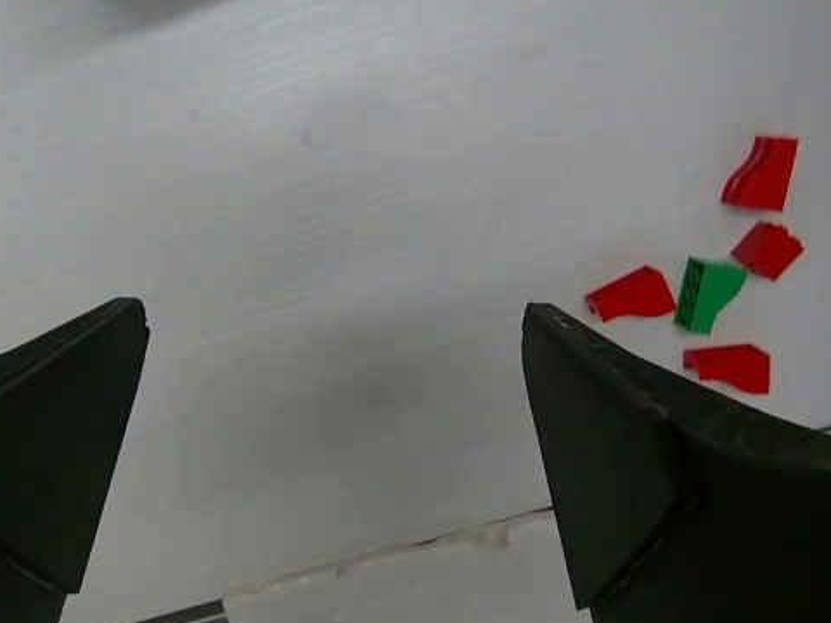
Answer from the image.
How big is the red lego at pixel (x=757, y=186) along its longest side? Say it as you would aloud. Answer: Three centimetres.
From where this photo was taken, how far away is the small red plastic brick at pixel (x=637, y=295)? Say it as you would aloud. Answer: Thirty centimetres.
What's your best estimate of how long the green brick at pixel (x=710, y=284) is? Say it as you would aloud. Answer: Three centimetres.
